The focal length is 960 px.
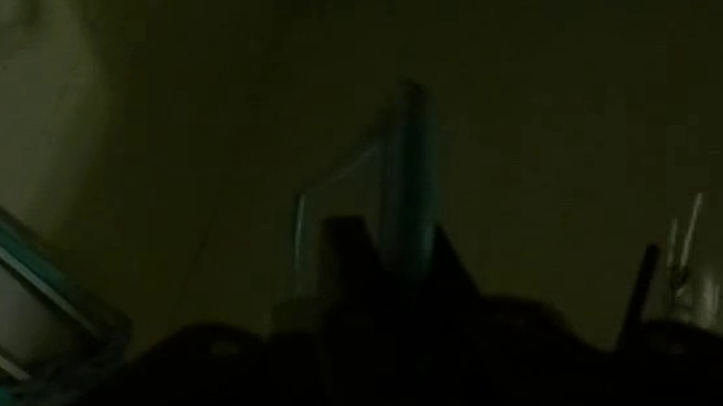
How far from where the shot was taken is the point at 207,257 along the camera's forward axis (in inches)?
46.34

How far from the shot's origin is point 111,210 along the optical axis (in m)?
1.016

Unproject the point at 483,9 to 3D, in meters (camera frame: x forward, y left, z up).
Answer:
(1.207, -0.147, 0.240)

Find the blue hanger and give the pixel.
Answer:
(411, 176)

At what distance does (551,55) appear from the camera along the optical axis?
115.3 centimetres

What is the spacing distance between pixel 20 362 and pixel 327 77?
1.869 feet

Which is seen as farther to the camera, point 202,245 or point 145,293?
point 202,245

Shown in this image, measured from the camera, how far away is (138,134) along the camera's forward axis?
1042mm

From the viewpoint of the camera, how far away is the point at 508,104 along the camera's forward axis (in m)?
1.142

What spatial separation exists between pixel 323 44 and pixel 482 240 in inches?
14.02

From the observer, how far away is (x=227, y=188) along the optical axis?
1212mm

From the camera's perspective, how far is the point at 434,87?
1183 mm

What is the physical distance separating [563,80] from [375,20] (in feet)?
0.852

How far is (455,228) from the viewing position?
43.19 inches

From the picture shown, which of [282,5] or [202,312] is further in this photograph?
[282,5]

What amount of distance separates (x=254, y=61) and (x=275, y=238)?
0.249 metres

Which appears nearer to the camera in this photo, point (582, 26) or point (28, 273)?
point (28, 273)

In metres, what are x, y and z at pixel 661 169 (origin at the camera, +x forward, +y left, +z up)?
(1.057, -0.307, 0.036)
